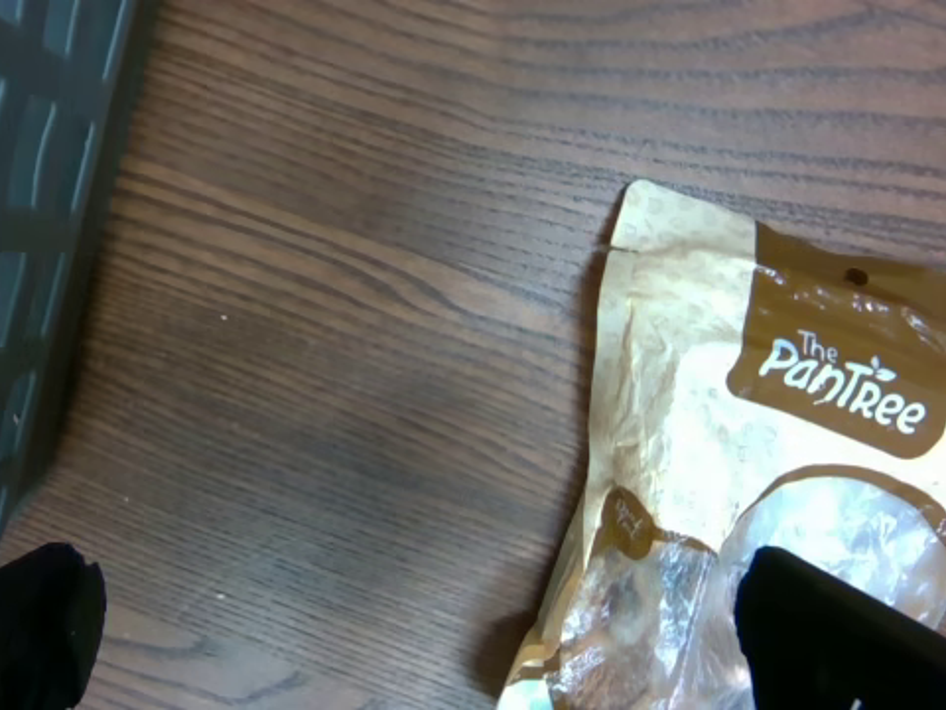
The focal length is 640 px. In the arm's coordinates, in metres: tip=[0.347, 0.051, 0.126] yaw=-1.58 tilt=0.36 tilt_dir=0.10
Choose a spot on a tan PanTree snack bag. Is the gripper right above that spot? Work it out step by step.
Tan PanTree snack bag: at (810, 405)
Spot straight below the gripper: (411, 413)
Error right in the picture ≈ 0.123 m
Error up in the picture ≈ 0.009 m
Picture right, in the arm's axes = (cos(yaw), sin(yaw)) = (cos(-1.58), sin(-1.58)) = (-0.009, -1.000)
Picture up, in the arm's axes = (-sin(yaw), cos(yaw)) = (1.000, -0.009)
Move = error right × picture right + error up × picture up = 0.123 × (-0.009, -1.000) + 0.009 × (1.000, -0.009) = (0.008, -0.123) m
Target = tip + move = (0.347, 0.051) + (0.008, -0.123) = (0.355, -0.072) m
Distance to move = √(0.008² + (-0.123)²) = 0.123 m
Lined up (within 0.02 m)? 0.123 ≥ 0.02, so no
